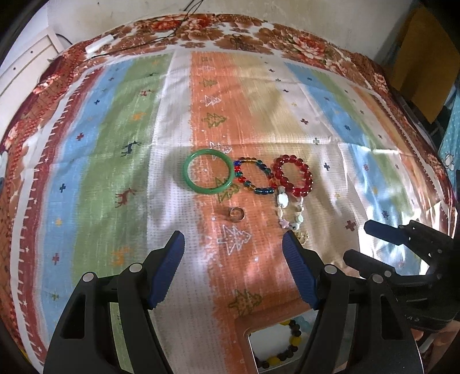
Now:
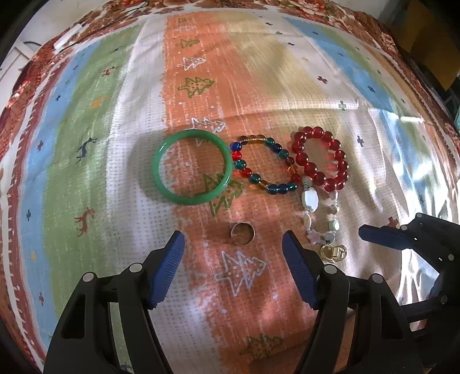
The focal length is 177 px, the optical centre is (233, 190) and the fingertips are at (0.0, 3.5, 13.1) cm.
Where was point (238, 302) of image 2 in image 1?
[230, 259]
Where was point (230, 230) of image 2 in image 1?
[229, 212]
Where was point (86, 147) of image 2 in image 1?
[131, 147]
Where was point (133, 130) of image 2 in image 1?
[169, 142]
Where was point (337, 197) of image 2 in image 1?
[303, 201]
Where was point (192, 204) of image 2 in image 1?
[207, 194]
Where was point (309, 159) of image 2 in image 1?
[284, 175]
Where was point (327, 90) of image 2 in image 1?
[306, 129]
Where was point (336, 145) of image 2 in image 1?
[305, 168]
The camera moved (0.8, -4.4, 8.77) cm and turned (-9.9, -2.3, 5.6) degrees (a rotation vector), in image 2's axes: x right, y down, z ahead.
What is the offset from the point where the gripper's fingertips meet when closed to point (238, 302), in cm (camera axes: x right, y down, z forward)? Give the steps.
Match in image 1: (230, 259)
Lens distortion: too large to triangulate
Depth by eye ~ 12.3 cm
Right of the camera ~ 0.4 cm
Down from the camera ~ 9.1 cm
From the fingertips = (right, down, depth) - fingertips = (0.4, 9.1, 12.3) - (0.0, 3.5, 13.1) = (0.4, 5.6, -0.8) cm
Would the fingertips close on that exact spot? no
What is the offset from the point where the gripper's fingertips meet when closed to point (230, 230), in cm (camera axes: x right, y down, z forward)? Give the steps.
Match in image 1: (229, 212)
Lens distortion: small
Without the rotation = (229, 212) rotated by (9.9, 2.3, -5.6) degrees = (237, 181)
Shift in y = 181 - 230 = -49 px
Pixels from centre = 181 - 190 = -9 px
Depth = (focal length * move down - pixels from centre * move ahead) / shift = (177 * (-4.4) - (-9) * 8.77) / (-49) = (-778.8 - (-78.93)) / (-49) = -699.87 / (-49) = 14.3 cm
Right of the camera = (x - centre x) * depth / focal length = (230 - 233) * 14.3 / 177 = -0.2 cm
Down from the camera = (y - centre y) * depth / focal length = (230 - 190) * 14.3 / 177 = 3.2 cm
From the fingertips = (right, down, depth) - fingertips = (-0.2, 3.2, 14.3) - (0.0, 3.5, 13.1) = (-0.2, -0.3, 1.2) cm
Would the fingertips close on that exact spot? maybe
